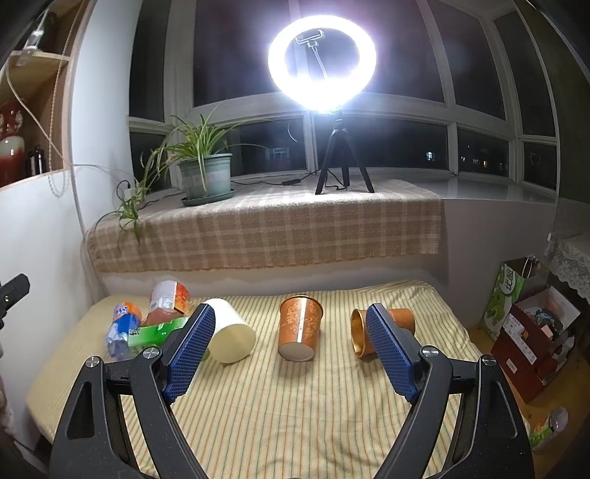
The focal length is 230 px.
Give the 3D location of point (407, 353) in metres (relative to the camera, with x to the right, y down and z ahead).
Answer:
(0.044, 0.041, 0.070)

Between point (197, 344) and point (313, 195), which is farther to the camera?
point (313, 195)

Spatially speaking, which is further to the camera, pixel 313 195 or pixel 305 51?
pixel 305 51

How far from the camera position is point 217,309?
1.080ft

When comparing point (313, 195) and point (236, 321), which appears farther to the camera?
point (313, 195)

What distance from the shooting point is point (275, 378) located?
278mm

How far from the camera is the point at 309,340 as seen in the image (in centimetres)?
29.1

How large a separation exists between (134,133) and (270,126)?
0.685 m

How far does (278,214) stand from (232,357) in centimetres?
27.1

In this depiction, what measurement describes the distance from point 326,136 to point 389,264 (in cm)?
85.2

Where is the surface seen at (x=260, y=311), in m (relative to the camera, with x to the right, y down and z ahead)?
(-0.061, 0.131, 0.434)

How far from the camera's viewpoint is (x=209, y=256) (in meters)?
0.474

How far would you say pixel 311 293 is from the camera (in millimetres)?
475

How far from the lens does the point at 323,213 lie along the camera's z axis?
1.420ft

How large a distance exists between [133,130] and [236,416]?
1.018 metres

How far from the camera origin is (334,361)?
298mm

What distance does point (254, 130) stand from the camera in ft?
3.597

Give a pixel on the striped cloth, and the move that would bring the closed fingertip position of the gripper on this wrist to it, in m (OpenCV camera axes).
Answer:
[295,405], offset (0.004, 0.166, 0.104)
